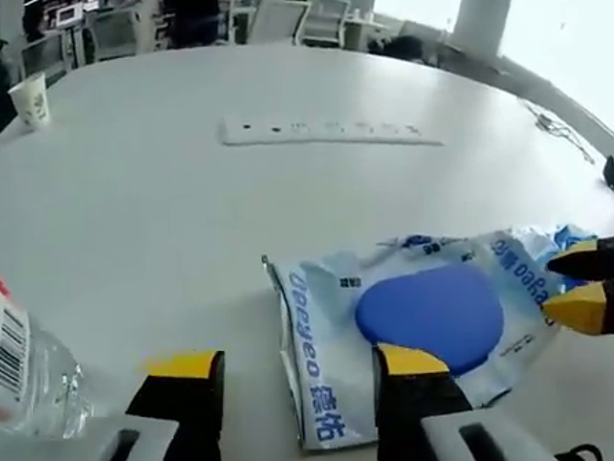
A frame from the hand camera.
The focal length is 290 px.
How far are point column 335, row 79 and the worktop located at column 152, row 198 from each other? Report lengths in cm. 43.8
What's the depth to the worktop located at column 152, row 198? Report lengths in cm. 21.6
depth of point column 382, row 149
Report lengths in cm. 32.5
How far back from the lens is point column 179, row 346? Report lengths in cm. 13.9
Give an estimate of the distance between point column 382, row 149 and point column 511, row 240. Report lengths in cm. 18.1
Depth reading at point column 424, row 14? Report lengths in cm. 251.0
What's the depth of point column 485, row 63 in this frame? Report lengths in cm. 168.4
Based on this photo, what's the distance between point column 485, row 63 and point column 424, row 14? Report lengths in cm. 147.9
